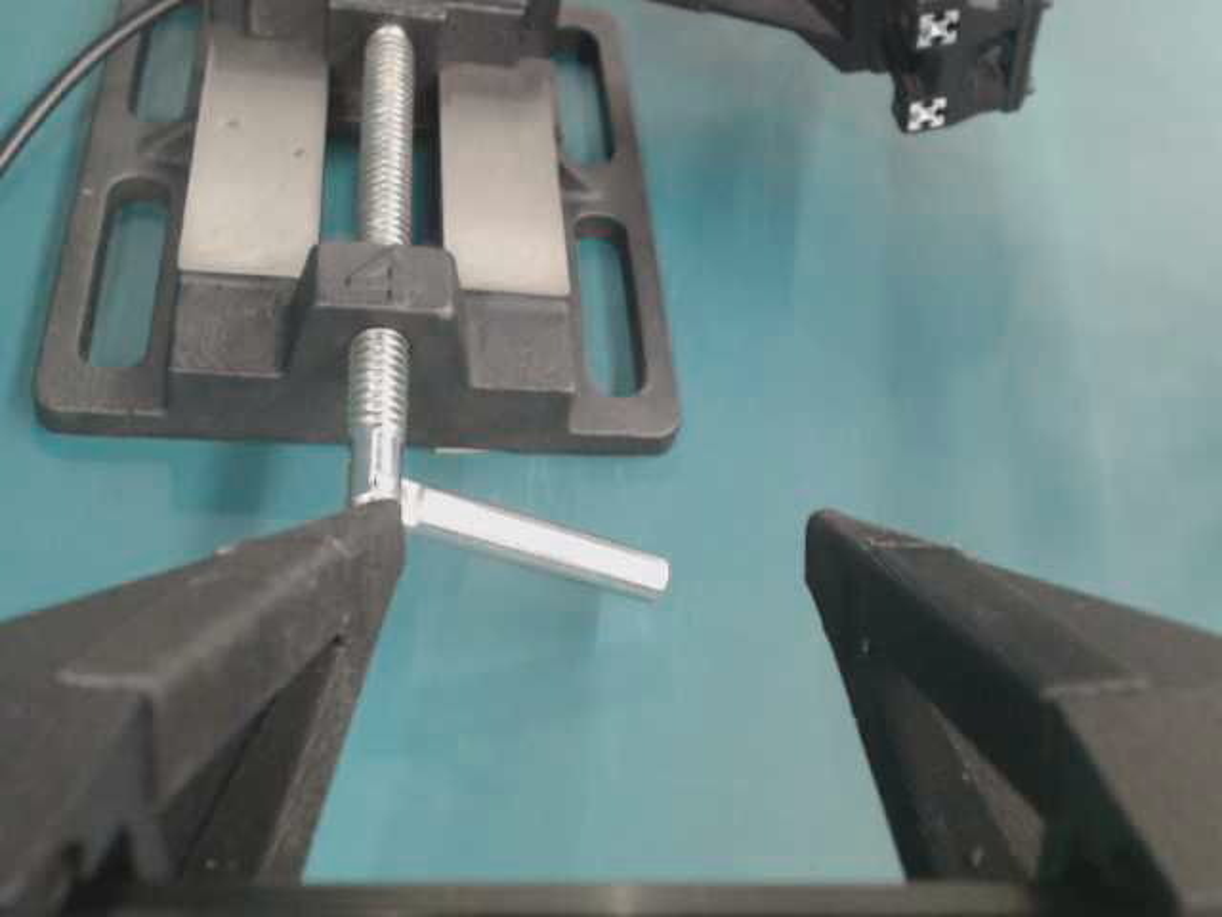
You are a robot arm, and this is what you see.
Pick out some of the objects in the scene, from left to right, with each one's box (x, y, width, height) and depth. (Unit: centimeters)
black plastic part: [36, 0, 644, 453], 28.7 cm
black plastic part: [655, 0, 395, 132], 33.1 cm

